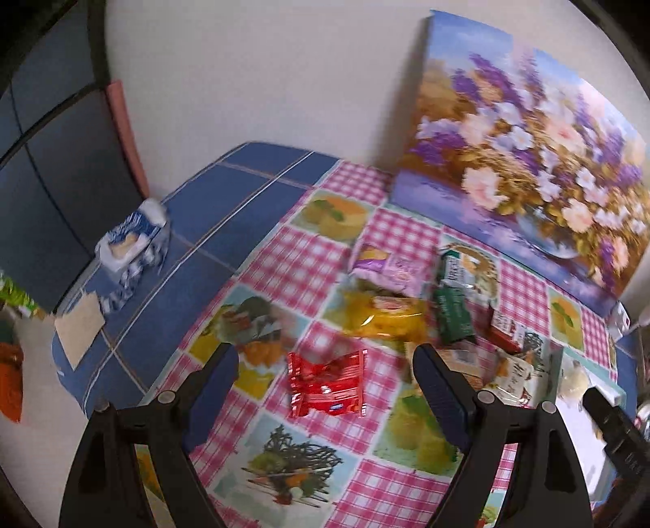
Is the yellow packet at 373,316 small enough across to fit a 100 millimetres opening?
a. Yes
b. No
a
How long is the pink packet at 396,273, measured along its longest visible side?
a. 51 millimetres
b. 103 millimetres
b
I'm wondering whether the pink packet at 396,273 is less wide than 110 millimetres.
a. No
b. Yes
b
